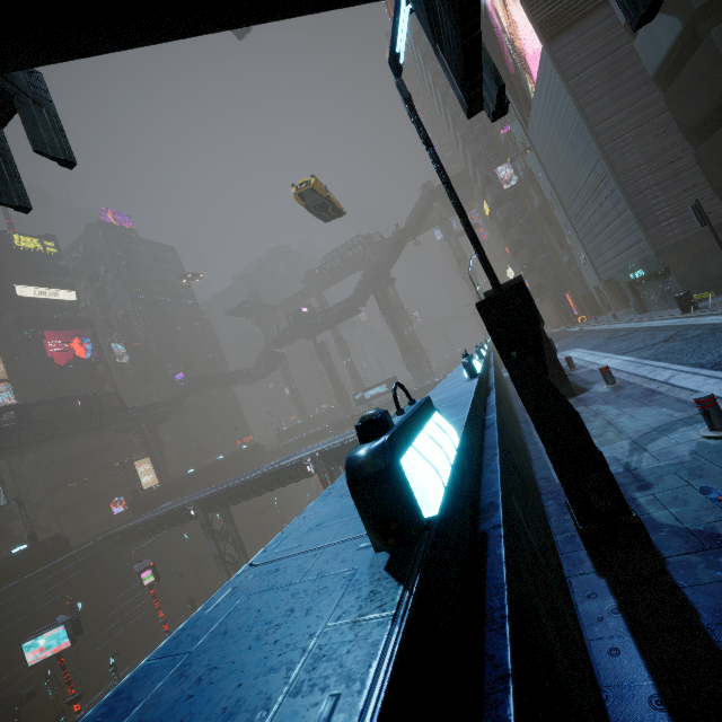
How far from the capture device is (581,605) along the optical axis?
3.36 metres

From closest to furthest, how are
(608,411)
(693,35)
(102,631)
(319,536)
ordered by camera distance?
(319,536) → (608,411) → (693,35) → (102,631)

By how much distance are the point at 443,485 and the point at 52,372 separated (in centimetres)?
6174

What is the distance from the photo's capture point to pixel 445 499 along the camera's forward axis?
179 centimetres

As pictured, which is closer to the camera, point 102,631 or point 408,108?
point 408,108

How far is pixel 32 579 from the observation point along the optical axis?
102ft

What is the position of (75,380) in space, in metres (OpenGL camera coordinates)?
(-39.29, -2.71, -49.59)

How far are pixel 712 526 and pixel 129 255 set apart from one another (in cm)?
8512

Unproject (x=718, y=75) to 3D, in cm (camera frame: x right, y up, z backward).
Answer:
(1361, 1090, -1376)

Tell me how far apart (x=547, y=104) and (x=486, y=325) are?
2462 centimetres

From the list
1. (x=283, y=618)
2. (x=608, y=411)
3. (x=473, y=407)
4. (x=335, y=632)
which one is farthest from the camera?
(x=608, y=411)

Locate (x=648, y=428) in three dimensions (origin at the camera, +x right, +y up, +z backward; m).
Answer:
(5.10, -1.19, -6.42)

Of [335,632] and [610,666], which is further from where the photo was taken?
[610,666]

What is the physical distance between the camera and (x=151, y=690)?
1208mm

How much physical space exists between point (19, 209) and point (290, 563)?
7340 mm

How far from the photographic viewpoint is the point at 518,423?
10.2m

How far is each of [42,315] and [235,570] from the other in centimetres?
4681

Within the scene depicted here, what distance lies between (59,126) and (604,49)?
23.5m

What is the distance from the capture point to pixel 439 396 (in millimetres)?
6426

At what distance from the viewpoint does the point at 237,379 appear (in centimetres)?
6719

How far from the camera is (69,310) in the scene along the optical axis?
182 ft

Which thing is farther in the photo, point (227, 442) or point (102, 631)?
point (227, 442)

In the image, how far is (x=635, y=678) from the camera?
256 centimetres
